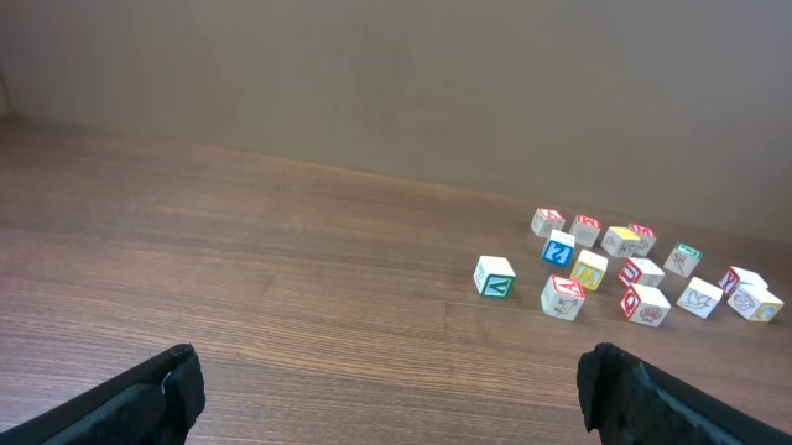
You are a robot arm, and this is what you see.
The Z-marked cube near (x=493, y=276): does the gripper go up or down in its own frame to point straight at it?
down
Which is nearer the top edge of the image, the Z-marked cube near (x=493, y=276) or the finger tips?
the Z-marked cube near (x=493, y=276)
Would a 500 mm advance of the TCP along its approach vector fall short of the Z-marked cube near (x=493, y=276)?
no
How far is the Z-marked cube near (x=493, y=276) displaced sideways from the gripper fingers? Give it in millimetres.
93 to the right
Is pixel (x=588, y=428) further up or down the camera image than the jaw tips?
down
